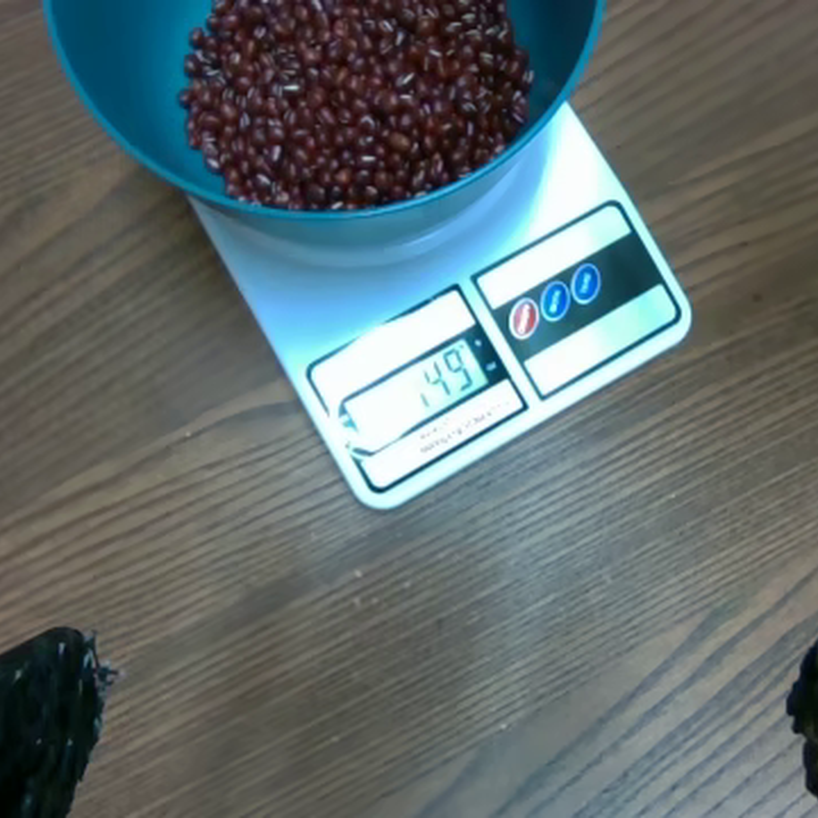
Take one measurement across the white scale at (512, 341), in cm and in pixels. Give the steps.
Physical size ≈ 15.2 cm
Edge pixels: (282, 363), (616, 177)
Size in the image = √((616 - 282)² + (363 - 177)²) = 382 px
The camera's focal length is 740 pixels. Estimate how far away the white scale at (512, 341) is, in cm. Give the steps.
Distance from the camera = focal length · physical size / size in the image = 740 · 15.2 / 382 = 29.4 cm
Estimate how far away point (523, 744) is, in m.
0.281
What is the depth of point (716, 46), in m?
0.336
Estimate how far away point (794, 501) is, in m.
0.301
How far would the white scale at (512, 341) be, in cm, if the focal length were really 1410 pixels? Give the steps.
Distance from the camera = focal length · physical size / size in the image = 1410 · 15.2 / 382 = 56.1 cm
